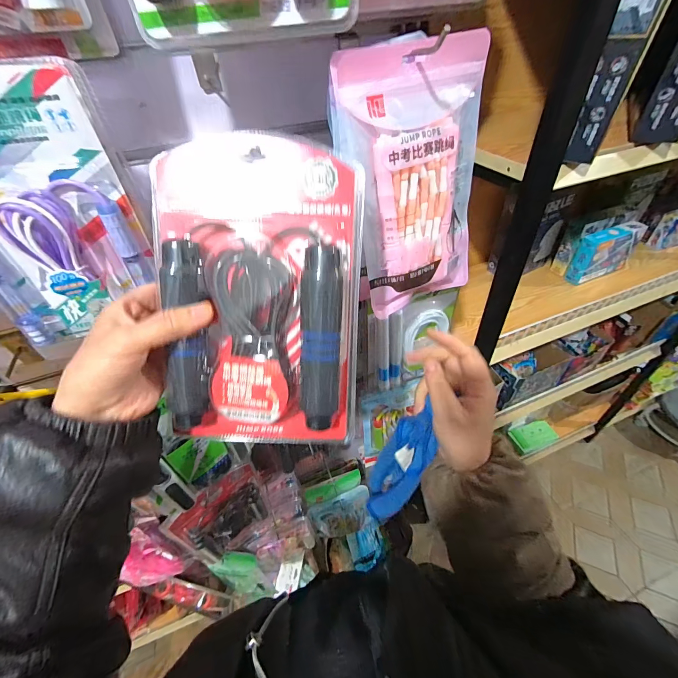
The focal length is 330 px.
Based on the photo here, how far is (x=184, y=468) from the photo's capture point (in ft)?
1.47

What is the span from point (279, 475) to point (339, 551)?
47.8 centimetres

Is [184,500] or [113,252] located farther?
[184,500]

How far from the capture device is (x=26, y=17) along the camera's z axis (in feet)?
0.81

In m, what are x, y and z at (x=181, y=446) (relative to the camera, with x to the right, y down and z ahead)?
(-0.204, 0.139, 0.424)

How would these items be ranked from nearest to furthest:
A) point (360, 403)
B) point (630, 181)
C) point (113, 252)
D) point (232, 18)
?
point (232, 18), point (113, 252), point (360, 403), point (630, 181)

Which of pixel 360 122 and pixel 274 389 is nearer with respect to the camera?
pixel 274 389

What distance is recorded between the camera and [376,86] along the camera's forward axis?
11.19 inches

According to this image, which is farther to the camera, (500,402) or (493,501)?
(500,402)

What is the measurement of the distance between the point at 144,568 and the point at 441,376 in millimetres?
643

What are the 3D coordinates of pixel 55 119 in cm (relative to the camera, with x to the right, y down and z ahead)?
(-21.2, -16.5, 24.6)

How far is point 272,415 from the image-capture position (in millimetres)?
265

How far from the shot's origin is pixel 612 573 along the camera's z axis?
1.11 m

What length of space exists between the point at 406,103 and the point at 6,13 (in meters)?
0.31

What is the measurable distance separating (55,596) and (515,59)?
3.118ft

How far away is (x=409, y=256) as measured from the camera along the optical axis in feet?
1.23

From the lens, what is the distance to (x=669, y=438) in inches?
54.85

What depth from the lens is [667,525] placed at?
47.30 inches

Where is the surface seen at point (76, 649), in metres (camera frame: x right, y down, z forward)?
(-0.172, 0.204, 0.215)

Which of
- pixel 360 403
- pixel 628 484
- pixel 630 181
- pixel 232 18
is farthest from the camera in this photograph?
pixel 628 484

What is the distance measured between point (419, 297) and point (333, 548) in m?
1.00

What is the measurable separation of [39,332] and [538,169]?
0.61 m

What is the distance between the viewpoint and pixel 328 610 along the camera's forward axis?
0.30 m
